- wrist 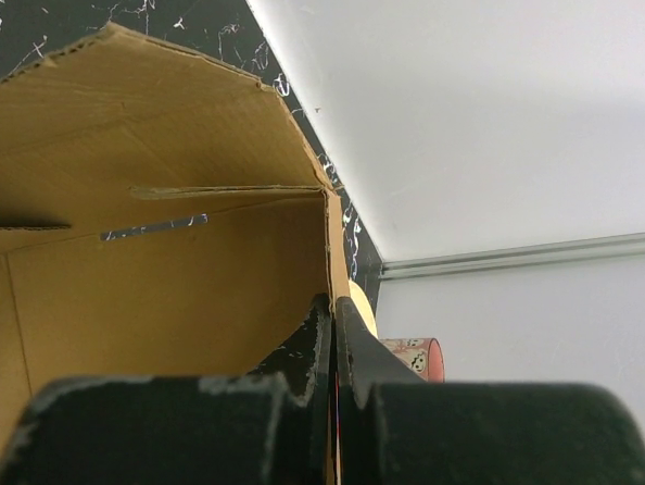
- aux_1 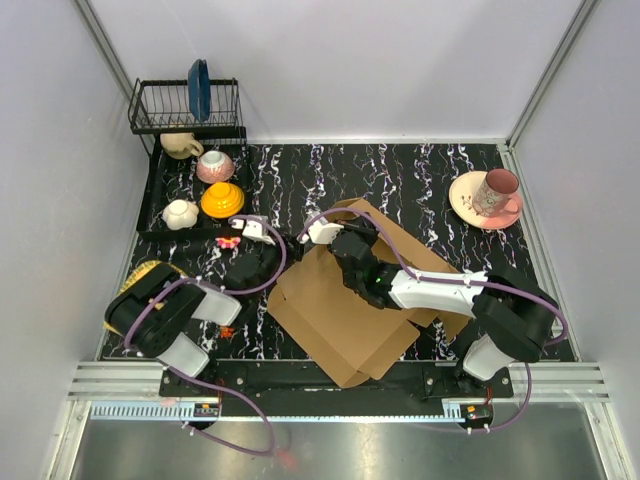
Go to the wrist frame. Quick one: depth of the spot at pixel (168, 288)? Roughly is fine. Estimated at 20 cm.
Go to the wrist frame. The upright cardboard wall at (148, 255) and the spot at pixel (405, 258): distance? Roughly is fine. Around 66 cm.
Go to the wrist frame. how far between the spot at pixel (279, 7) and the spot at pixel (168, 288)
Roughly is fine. That's roughly 42 cm.
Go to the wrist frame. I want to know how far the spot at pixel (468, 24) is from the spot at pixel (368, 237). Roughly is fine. My estimate is 36 cm.
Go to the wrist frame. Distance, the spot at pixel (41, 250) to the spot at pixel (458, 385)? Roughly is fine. approx 24 cm
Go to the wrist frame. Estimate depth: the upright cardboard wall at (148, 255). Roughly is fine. That's 20 cm.
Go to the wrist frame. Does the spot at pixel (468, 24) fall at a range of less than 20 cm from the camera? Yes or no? no
